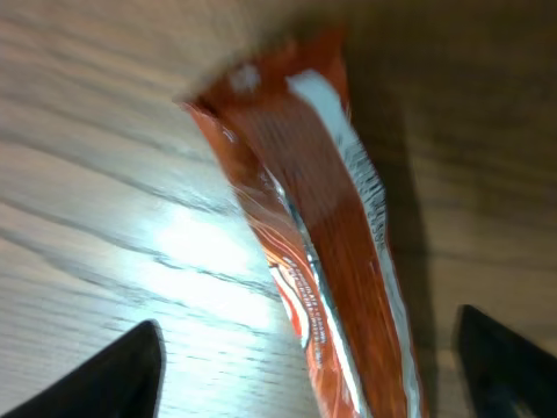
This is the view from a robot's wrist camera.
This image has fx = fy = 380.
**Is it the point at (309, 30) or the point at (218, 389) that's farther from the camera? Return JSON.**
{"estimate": "point at (218, 389)"}

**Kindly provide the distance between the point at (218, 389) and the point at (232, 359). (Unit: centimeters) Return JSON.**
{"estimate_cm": 1.8}

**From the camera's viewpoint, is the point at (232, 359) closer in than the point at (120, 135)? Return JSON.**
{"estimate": false}

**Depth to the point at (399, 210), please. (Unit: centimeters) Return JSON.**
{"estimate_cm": 12.4}

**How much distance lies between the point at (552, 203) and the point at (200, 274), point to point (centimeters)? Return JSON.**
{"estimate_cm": 12.4}

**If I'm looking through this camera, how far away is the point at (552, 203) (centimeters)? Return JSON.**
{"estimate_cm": 11.7}

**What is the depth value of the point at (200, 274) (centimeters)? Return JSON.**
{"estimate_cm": 14.2}

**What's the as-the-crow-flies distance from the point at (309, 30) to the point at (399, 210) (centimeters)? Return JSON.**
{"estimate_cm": 6.3}

